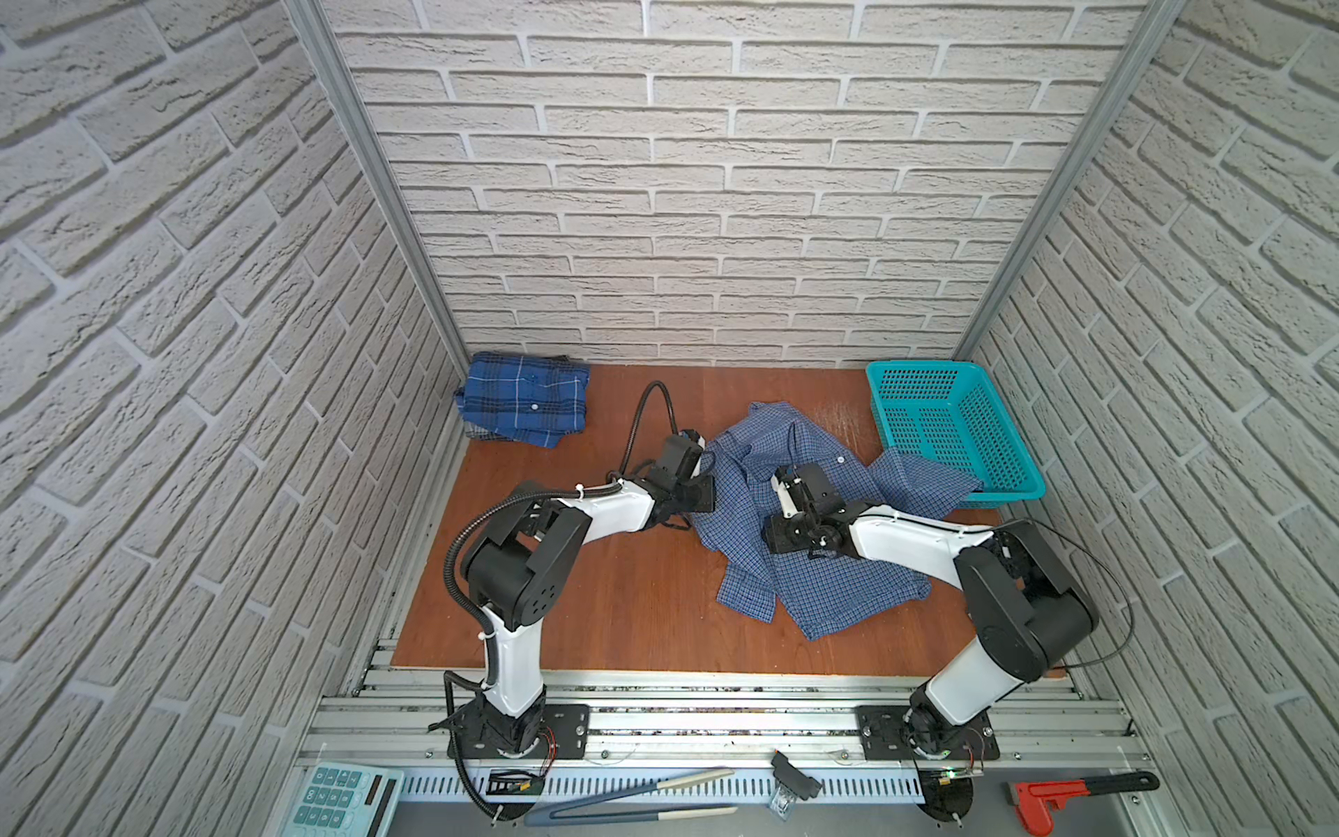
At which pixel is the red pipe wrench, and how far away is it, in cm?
(1033, 798), 69.4 cm
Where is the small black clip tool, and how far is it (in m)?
(806, 787), 0.697 m
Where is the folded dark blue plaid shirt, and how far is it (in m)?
(498, 396), 1.053 m
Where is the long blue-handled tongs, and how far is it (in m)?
(547, 817), 0.677 m
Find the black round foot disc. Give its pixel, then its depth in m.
(946, 796), 0.718 m
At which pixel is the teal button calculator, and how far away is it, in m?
(333, 800), 0.677 m
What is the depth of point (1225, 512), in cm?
63.5
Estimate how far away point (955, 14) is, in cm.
73.5
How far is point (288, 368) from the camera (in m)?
0.697
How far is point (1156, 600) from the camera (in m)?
0.728
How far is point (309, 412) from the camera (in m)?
0.737
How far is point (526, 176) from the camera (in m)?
0.915
